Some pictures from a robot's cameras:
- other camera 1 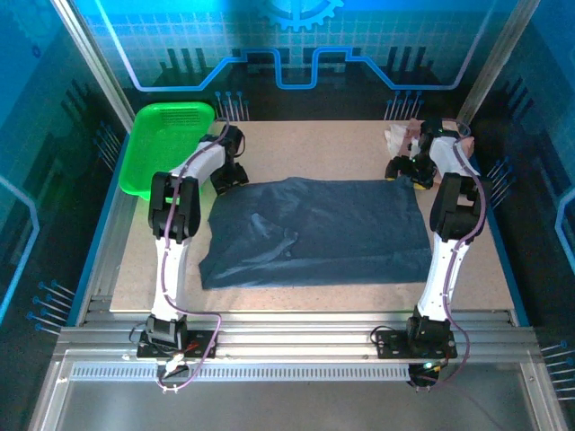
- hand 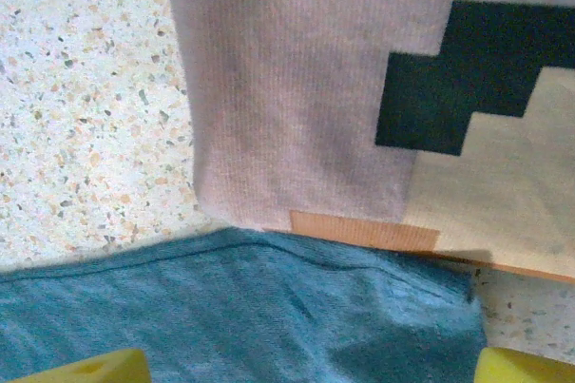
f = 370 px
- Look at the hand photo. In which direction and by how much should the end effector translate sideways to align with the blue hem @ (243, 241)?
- Left 2 centimeters.
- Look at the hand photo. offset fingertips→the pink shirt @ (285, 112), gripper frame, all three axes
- Left 0 centimeters, then up 6 centimeters, then back 1 centimeter.
